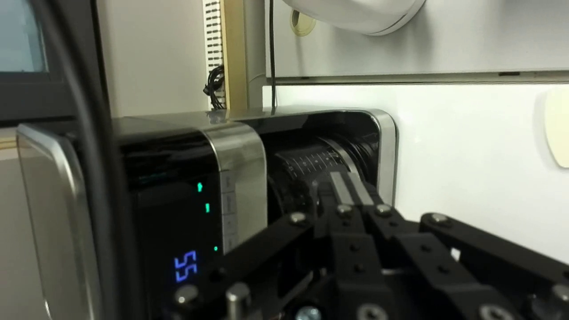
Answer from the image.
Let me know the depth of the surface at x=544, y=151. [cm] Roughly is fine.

30 cm

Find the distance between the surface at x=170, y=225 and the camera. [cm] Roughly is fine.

20 cm

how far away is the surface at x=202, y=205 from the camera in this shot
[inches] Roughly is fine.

8 in

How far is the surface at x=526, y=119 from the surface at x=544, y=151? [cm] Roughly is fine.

3 cm

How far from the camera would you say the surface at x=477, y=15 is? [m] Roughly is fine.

0.34 m

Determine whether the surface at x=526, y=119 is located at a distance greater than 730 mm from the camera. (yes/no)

no

